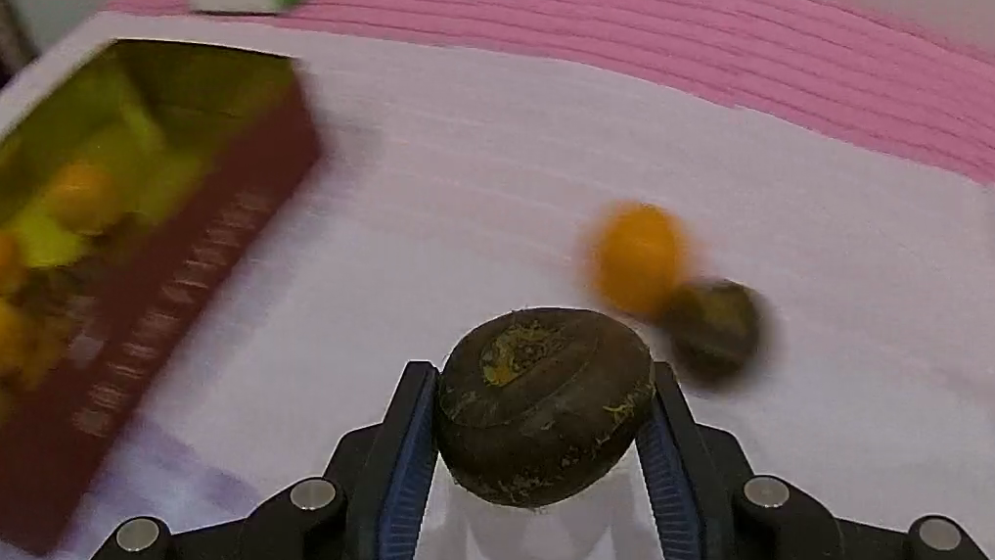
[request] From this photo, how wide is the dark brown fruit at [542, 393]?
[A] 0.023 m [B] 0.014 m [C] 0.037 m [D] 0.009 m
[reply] C
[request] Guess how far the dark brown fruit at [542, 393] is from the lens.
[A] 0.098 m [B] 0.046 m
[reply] A
